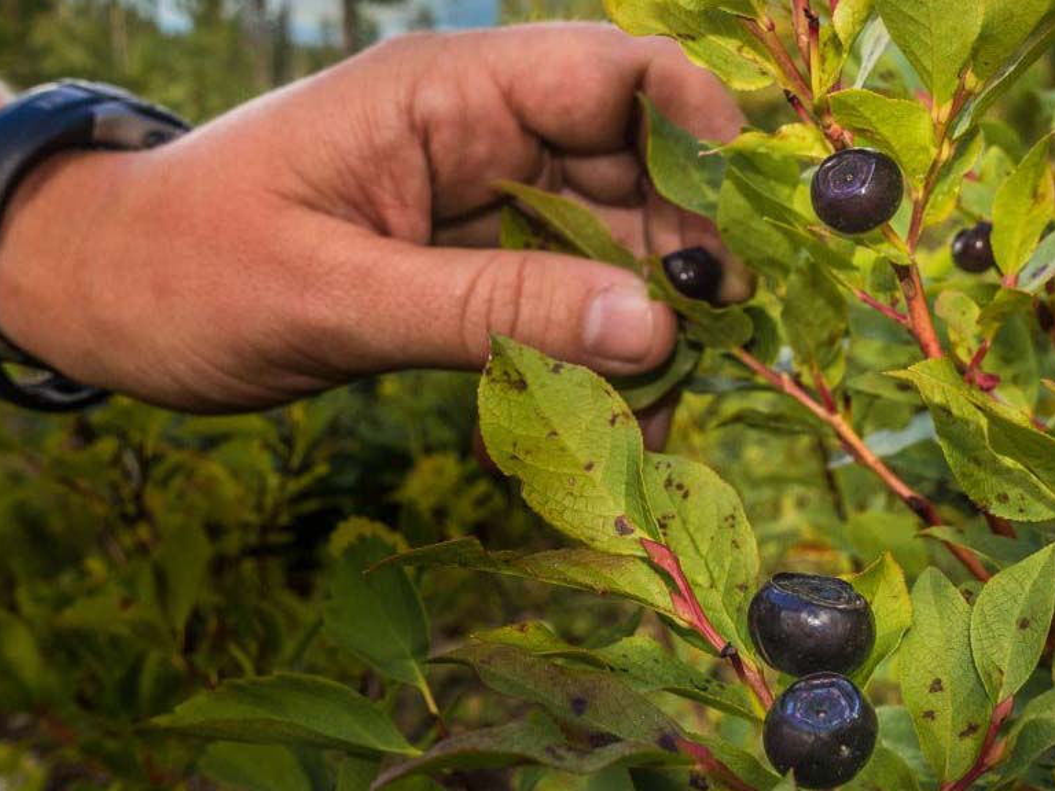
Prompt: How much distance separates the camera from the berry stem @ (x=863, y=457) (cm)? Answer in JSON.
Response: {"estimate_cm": 18.9}

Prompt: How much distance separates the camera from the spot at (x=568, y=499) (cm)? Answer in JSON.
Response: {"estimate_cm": 15.2}

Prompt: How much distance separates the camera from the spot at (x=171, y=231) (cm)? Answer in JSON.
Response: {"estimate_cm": 28.4}

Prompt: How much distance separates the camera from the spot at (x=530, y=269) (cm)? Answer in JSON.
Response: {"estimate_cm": 24.8}

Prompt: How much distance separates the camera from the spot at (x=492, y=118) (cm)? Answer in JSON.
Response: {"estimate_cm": 29.7}

